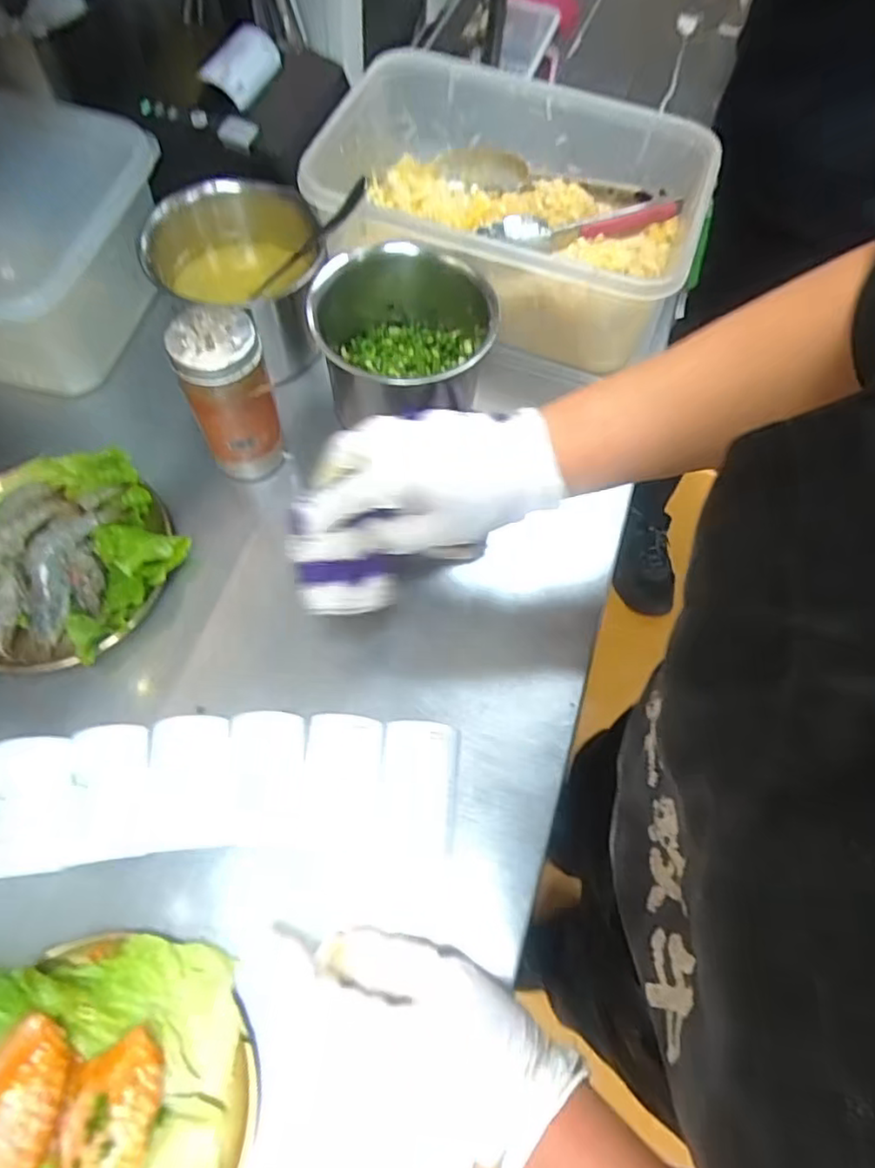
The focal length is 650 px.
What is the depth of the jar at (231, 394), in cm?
46.7
